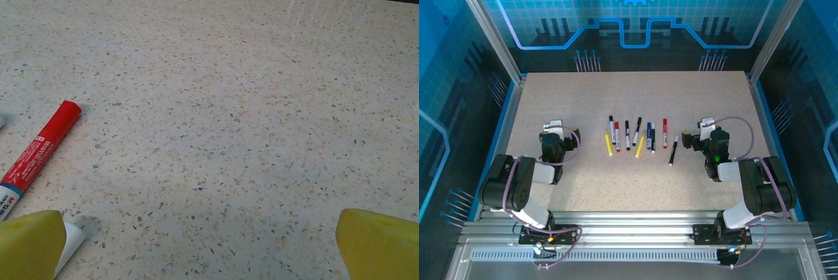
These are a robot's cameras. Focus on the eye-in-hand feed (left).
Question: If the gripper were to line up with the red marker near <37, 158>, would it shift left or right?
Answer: left

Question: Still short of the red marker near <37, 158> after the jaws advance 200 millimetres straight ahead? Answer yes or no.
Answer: no

